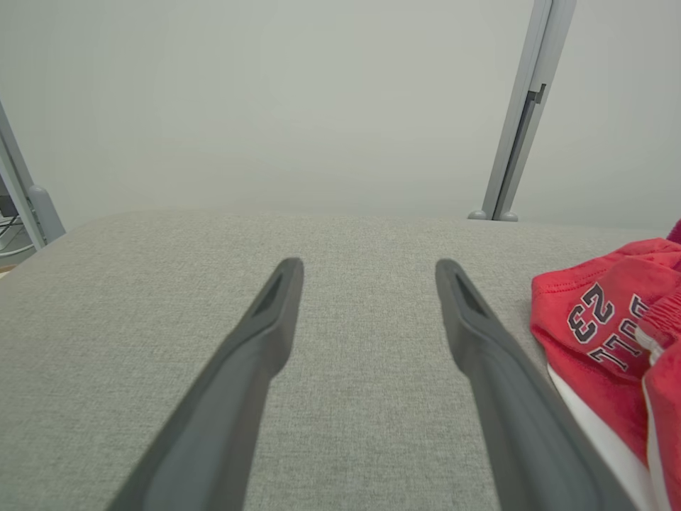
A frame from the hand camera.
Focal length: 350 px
Between the surface at (x=100, y=112) and the surface at (x=113, y=437), the one that comes first in depth is the surface at (x=113, y=437).
The surface at (x=36, y=173) has a depth from the camera of 31.4 inches.
In the comparison between the surface at (x=152, y=257) and the surface at (x=426, y=338), the closer to the camera is the surface at (x=426, y=338).
Measured point to point, the surface at (x=426, y=338) and the surface at (x=566, y=128) are 23.7 inches apart.
